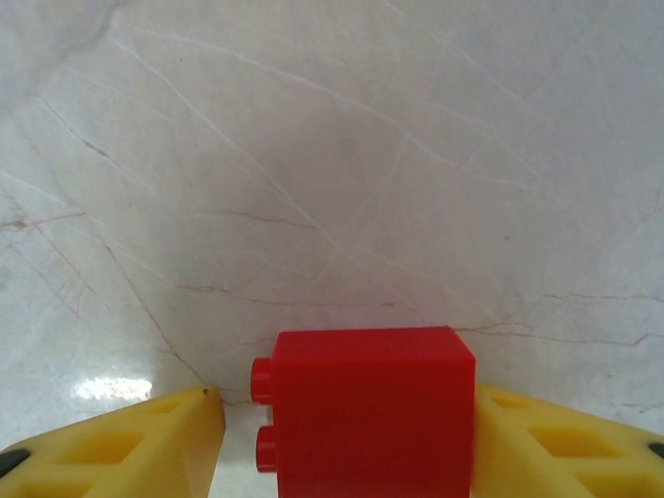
Prompt: Roughly how far is pixel (519, 103) from the red lego at (363, 415) in the actual scene? Tell me briefly.
Response: 67 millimeters or so.

Prompt: Range to the red lego at (363, 415)? Tell me briefly.
Response: That's 73 millimeters.

Prompt: From the camera, how far is pixel (423, 178)? Tell me briefly.
Response: Looks like 83 millimeters.

Prompt: Estimate the distance between the camera and pixel (317, 277). Tell me briefly.
Response: That's 87 millimeters.

Prompt: I want to know how far pixel (564, 195) is from the camera. Tell me briefly.
Response: The depth is 84 millimeters.

